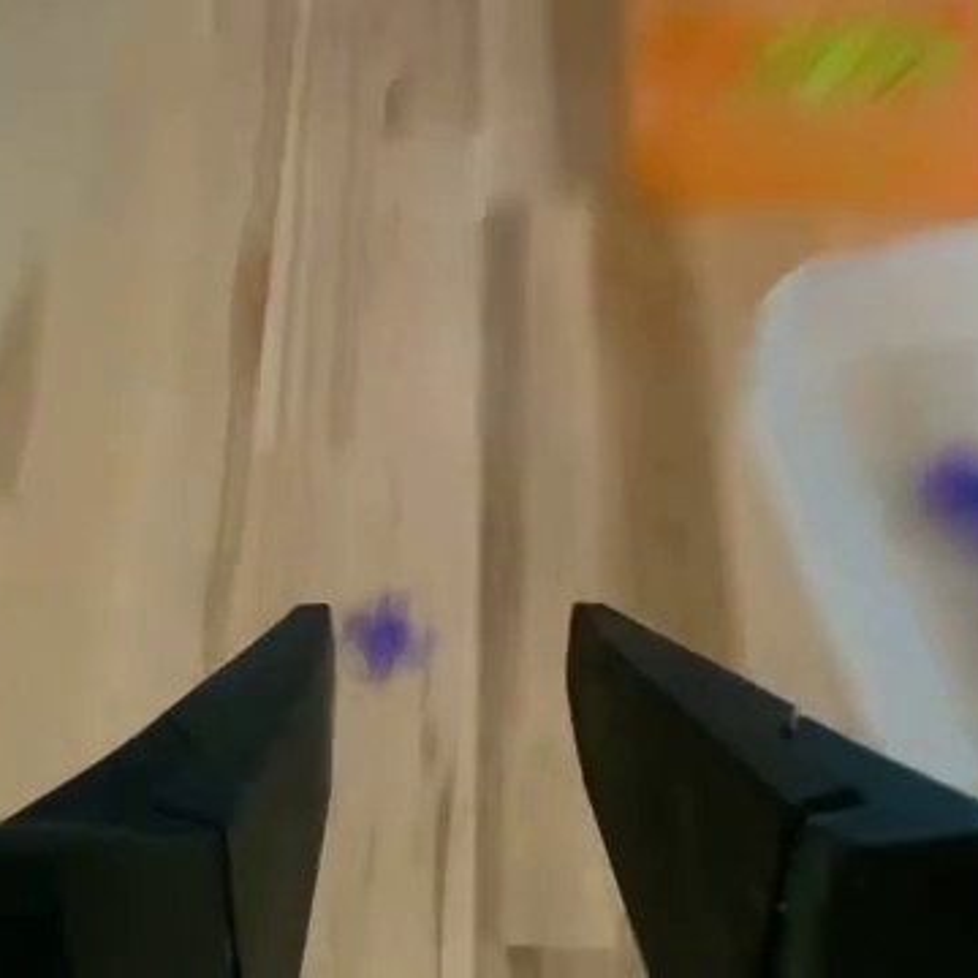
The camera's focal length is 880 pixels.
how far left-right is the spider at (384, 639) relative to the hand
(in cm) Leave out the unit. Positive means right. -1.0
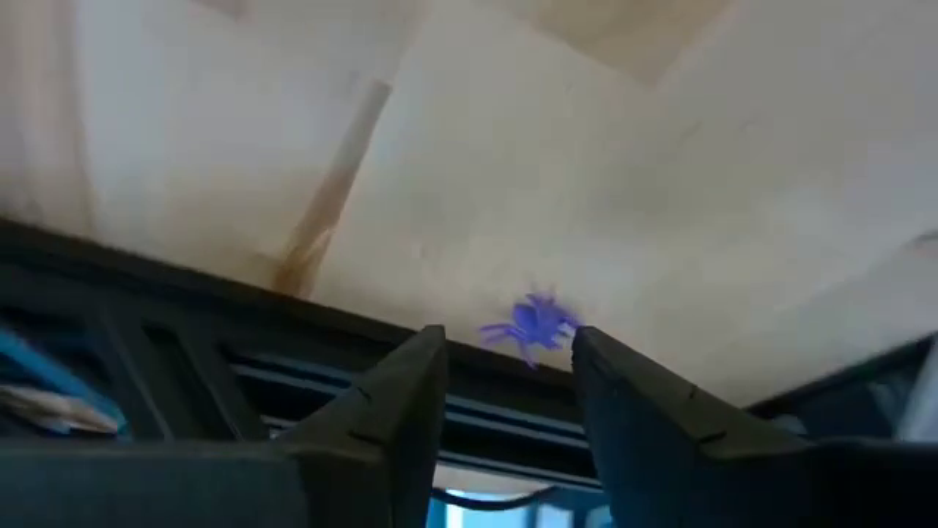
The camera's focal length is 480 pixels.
how far left-right is the purple spider trinket at (534, 323) relative to the hand
(in cm) Leave out the unit. Positive means right. 1.0
